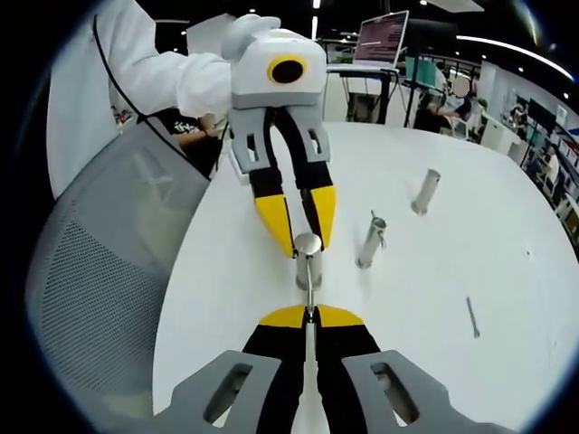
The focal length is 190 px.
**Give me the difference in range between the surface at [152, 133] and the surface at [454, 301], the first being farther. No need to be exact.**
Approximately 62 millimeters.

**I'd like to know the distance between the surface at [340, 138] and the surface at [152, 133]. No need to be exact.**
Approximately 385 millimeters.

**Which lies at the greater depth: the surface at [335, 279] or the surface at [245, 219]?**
The surface at [245, 219].

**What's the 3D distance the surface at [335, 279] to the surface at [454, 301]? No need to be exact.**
Approximately 144 millimeters.

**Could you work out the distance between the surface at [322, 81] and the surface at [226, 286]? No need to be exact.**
Approximately 211 millimeters.

